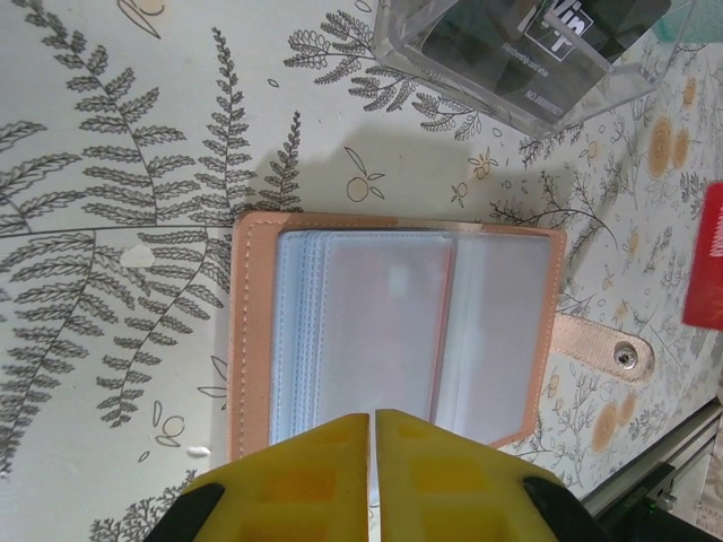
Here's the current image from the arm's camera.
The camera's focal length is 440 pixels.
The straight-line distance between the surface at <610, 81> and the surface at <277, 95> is 13.4 cm.
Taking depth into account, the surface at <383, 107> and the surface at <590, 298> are 19.4 cm apart.
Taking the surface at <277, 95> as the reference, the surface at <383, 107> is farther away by 2.3 cm.
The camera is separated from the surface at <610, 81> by 17.2 cm.
